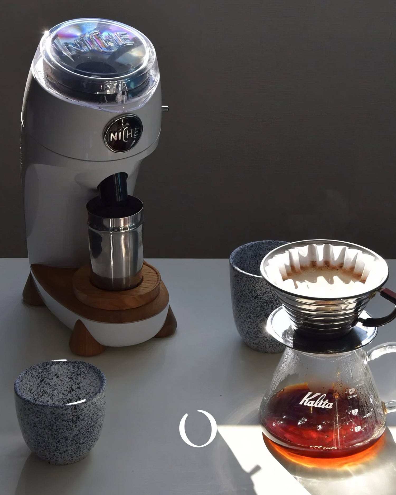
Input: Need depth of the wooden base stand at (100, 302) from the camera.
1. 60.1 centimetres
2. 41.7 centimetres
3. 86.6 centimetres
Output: 3.
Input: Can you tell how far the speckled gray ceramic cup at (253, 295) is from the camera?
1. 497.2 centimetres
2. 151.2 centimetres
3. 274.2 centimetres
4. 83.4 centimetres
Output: 4.
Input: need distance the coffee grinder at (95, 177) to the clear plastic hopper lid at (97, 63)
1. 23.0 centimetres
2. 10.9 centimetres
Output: 2.
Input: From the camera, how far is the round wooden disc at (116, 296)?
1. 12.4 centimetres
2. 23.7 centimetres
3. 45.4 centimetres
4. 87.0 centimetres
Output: 4.
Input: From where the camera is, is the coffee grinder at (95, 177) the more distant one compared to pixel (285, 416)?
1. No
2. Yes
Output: 2.
